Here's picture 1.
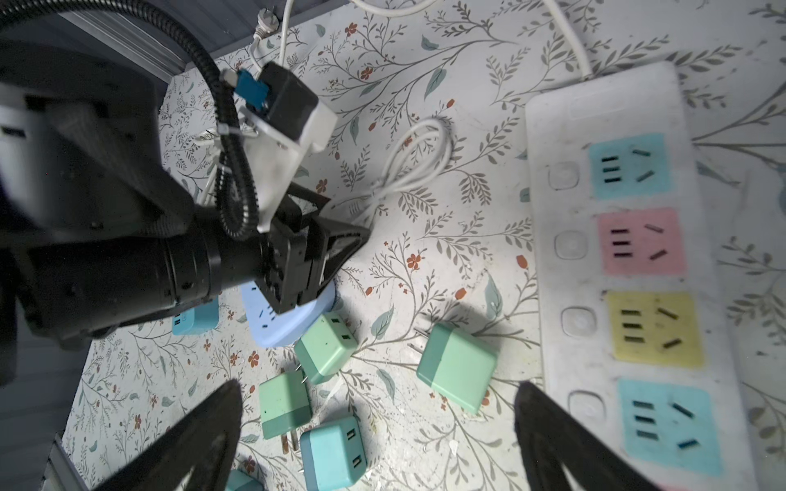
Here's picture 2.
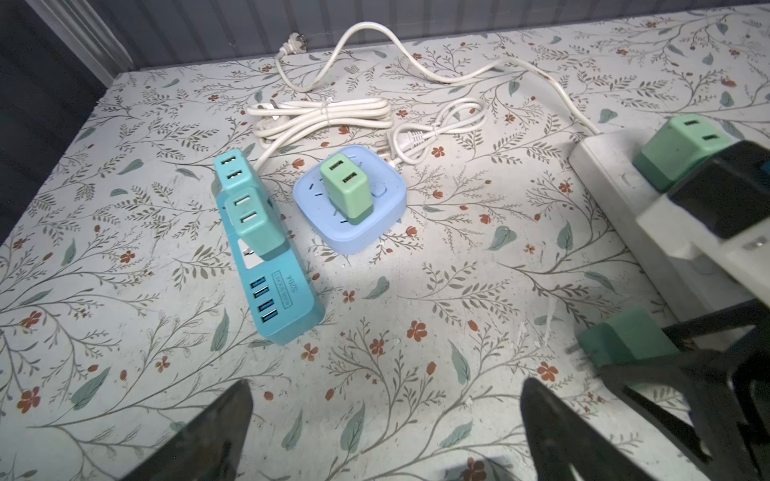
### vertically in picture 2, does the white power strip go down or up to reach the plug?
up

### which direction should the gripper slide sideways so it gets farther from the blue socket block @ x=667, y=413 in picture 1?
left

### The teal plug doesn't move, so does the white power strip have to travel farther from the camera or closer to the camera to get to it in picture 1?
farther

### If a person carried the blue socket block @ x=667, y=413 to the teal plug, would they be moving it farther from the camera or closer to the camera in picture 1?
farther

